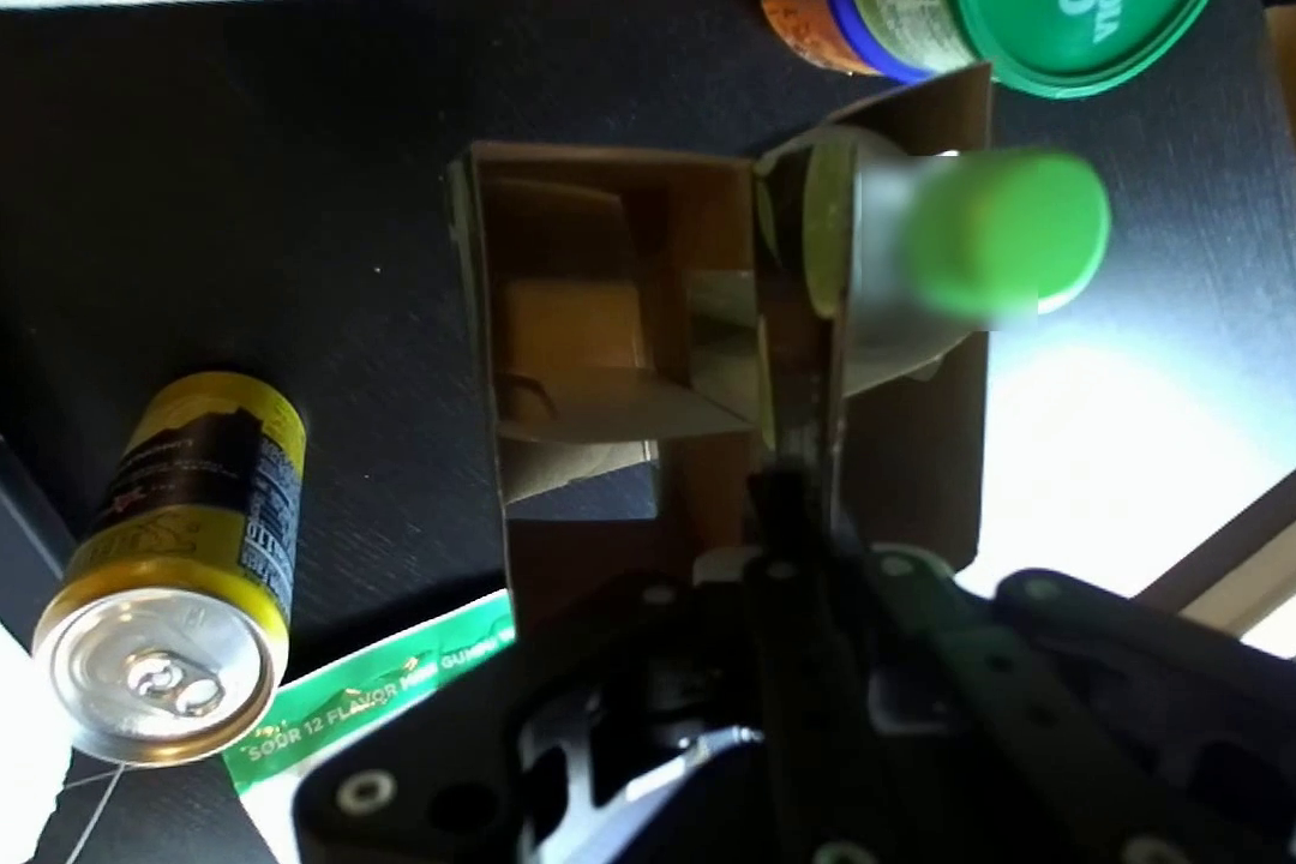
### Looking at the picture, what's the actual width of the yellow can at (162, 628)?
~0.056 meters

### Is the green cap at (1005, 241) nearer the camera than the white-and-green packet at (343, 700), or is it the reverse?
the green cap

